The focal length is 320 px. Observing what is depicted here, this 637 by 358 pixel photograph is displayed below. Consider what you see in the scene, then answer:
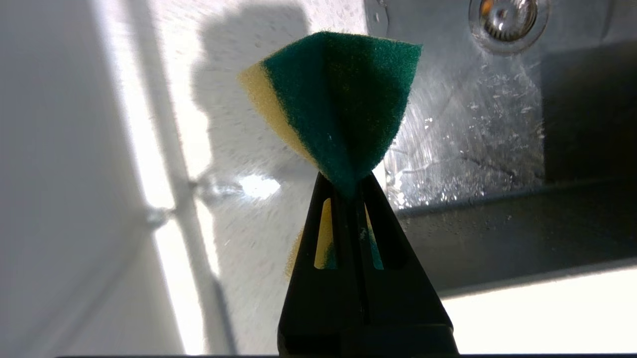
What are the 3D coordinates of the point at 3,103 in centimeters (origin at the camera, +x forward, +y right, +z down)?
(16.8, -16.7, -4.2)

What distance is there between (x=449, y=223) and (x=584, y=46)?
36.2 centimetres

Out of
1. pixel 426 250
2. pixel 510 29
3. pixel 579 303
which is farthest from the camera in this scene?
pixel 510 29

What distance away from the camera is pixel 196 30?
29.7 centimetres

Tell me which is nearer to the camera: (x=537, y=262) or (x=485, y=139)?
(x=537, y=262)

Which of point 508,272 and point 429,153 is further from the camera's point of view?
point 429,153

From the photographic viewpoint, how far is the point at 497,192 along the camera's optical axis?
50.7 centimetres

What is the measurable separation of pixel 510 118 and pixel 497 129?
27 millimetres

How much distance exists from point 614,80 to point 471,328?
485 millimetres

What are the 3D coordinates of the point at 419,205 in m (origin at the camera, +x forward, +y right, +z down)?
(0.502, 0.154, 0.034)

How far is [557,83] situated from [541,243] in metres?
0.297

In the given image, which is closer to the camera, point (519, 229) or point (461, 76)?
point (519, 229)

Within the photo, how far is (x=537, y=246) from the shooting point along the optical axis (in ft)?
1.172

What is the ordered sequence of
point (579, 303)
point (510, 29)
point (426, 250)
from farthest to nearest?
1. point (510, 29)
2. point (426, 250)
3. point (579, 303)

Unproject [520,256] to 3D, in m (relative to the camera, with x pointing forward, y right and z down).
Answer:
(0.345, 0.214, 0.078)

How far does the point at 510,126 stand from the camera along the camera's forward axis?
515 millimetres

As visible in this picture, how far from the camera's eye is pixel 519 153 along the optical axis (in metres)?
0.515

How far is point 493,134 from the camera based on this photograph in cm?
51.7

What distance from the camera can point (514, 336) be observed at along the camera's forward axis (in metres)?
0.308

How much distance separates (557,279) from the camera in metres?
0.303

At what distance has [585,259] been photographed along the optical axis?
323mm

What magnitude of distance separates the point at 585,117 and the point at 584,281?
0.333m

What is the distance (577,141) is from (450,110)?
0.206m
